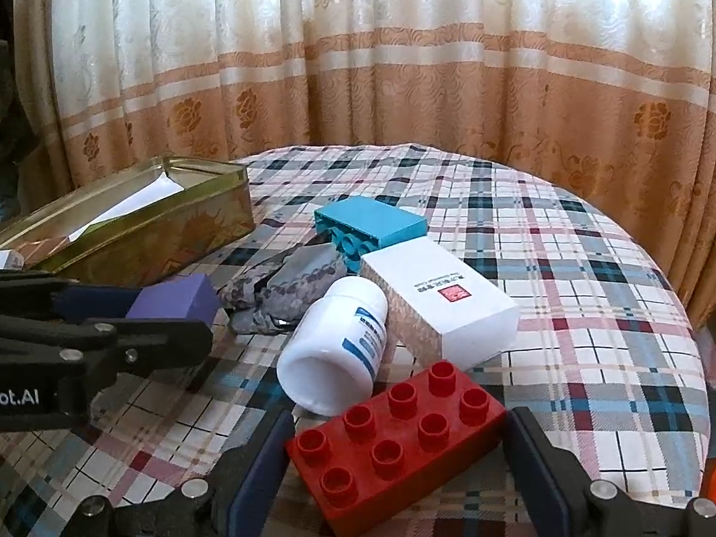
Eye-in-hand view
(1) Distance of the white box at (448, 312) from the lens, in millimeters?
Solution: 148 mm or so.
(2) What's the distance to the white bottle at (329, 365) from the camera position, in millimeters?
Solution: Somewhere near 123 mm.
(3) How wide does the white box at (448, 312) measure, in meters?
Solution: Maybe 0.047 m.
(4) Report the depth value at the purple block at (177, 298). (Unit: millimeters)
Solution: That's 142 mm.
